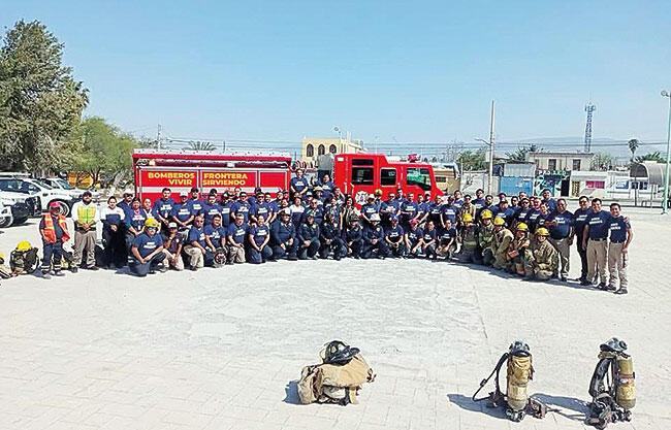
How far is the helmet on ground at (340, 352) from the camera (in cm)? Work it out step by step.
Edge pixels: (321, 350), (359, 353)
Actual size: about 36.9 cm
Apparent size = sqrt((359 - 321)^2 + (353 - 350)^2) = 38 px
Focal length: about 550 px
Depth = focal length * actual size / apparent size = 550 * 36.9 / 38 = 534.1 cm
